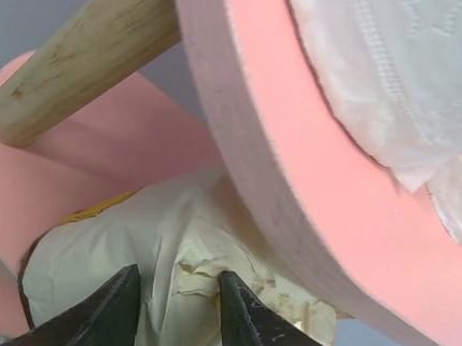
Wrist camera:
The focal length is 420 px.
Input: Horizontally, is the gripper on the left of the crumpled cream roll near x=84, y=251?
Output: no
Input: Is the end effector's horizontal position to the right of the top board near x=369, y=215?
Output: no
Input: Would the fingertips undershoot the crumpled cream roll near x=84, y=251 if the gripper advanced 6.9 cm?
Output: no
